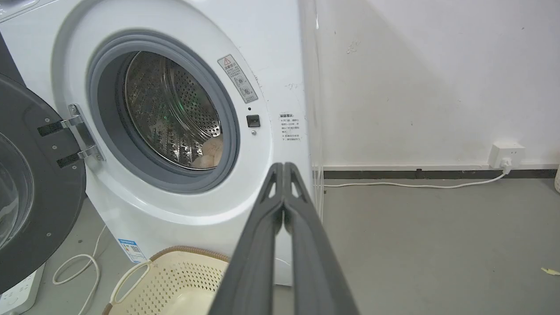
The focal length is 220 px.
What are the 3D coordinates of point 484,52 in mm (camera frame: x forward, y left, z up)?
(674, -659, 339)

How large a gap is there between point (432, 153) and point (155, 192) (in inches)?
37.98

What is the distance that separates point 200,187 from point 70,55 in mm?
362

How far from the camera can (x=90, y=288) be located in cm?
66.3

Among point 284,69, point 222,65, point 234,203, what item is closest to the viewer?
point 284,69

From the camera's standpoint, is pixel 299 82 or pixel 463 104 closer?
pixel 299 82

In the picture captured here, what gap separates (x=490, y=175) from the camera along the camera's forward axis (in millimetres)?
832

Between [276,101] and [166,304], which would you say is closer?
[276,101]

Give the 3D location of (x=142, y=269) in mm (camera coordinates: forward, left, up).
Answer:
(704, 458, -374)

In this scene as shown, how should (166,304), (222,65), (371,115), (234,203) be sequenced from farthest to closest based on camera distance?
(371,115) > (166,304) > (234,203) > (222,65)

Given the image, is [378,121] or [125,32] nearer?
[125,32]

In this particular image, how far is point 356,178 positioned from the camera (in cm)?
96.7

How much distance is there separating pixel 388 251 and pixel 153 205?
0.680 metres

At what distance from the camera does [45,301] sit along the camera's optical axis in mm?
640

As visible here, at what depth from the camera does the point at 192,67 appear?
35.4cm

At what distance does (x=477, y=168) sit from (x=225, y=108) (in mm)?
982

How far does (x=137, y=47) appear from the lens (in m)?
0.359

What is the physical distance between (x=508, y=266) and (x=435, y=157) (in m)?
0.419

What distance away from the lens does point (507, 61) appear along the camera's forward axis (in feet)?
2.202

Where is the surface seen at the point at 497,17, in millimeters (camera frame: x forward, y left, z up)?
(621, -659, 426)

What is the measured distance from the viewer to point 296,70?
0.309m

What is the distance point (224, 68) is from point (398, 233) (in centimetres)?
70.9

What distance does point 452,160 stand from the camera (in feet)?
2.772
